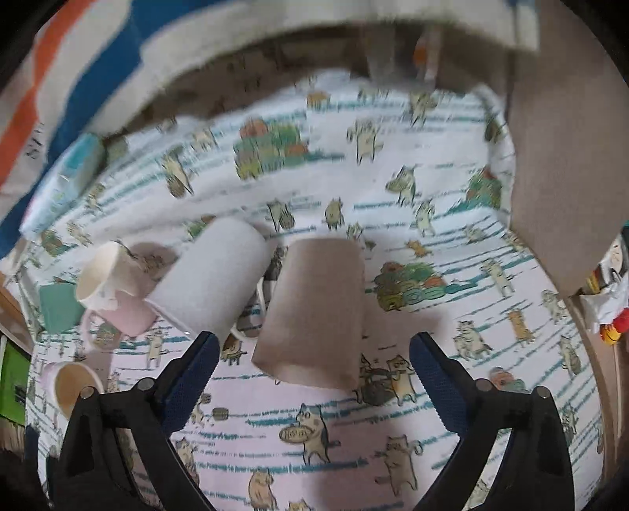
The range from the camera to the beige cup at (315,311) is fifteen centimetres.
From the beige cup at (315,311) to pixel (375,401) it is nine centimetres.
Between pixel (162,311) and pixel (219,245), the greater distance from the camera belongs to pixel (219,245).
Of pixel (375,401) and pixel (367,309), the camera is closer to pixel (375,401).
